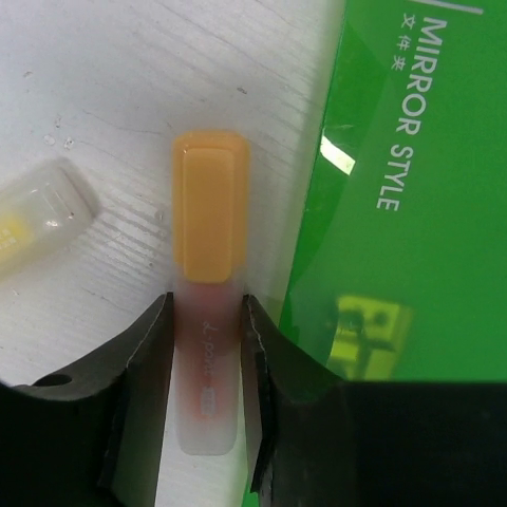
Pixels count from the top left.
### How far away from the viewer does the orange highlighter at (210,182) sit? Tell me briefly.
Relative to the camera, the orange highlighter at (210,182) sits at a depth of 119 millimetres.

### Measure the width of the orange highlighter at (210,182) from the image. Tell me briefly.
Width-wise, the orange highlighter at (210,182) comes in at 22 millimetres.

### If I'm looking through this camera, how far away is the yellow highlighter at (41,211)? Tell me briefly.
In camera coordinates, the yellow highlighter at (41,211) has a depth of 128 millimetres.

